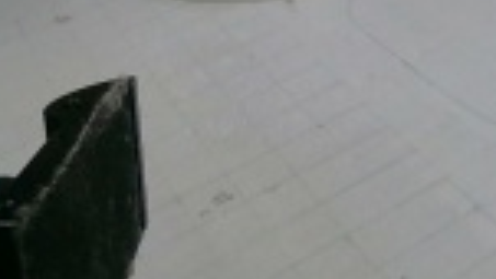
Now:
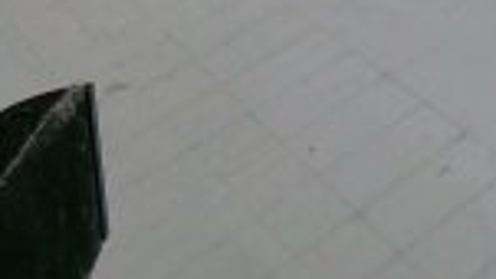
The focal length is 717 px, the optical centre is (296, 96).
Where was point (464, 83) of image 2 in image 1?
out of view
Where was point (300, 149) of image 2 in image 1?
[393, 277]
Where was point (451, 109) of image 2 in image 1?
out of view
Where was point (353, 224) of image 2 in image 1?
out of view
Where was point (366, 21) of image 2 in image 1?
[460, 148]
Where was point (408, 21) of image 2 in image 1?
out of view
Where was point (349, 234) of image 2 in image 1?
out of view
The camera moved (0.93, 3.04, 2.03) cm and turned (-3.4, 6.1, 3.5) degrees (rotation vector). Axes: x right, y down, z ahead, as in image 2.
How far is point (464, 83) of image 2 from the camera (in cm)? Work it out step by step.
Match in image 1: out of view, so can't triangulate
Depth ≈ 25.4 cm
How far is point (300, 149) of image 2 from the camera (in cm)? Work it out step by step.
Match in image 1: (393, 277)
Lens distortion: small
Without the rotation = (393, 277) rotated by (3.4, -6.1, -3.5) degrees = (325, 227)
Shift in y = 227 − 149 = 78 px
Pixels from centre = 227 − 96 = 131 px
Depth = (focal length × move down − pixels from centre × move ahead) ÷ shift = (717 × 3.04 − 131 × 2.03) ÷ 78 = (2179.68 − 265.93) ÷ 78 = 1913.75 ÷ 78 = 24.5 cm
